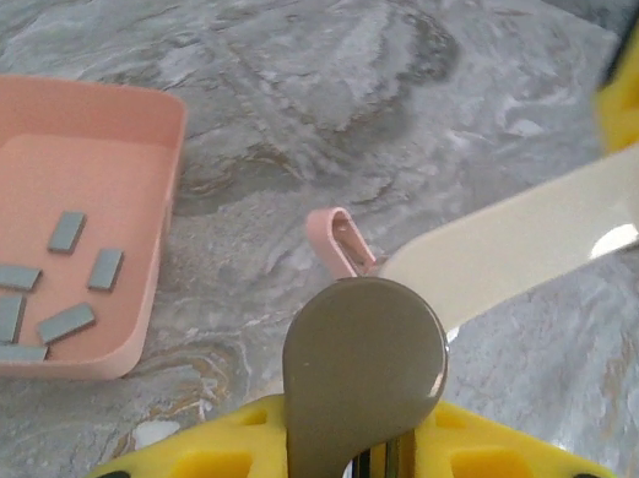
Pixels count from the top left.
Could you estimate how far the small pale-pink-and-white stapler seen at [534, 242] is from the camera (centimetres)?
Around 8.3 centimetres.

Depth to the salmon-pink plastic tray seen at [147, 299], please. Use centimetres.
Around 24.3 centimetres.

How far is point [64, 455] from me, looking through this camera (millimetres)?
Around 230 millimetres.

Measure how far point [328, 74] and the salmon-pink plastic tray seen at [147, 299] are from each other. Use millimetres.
Around 259 millimetres.

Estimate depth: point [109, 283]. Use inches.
Around 10.8 inches.

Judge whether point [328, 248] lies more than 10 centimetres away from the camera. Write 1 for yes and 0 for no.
1

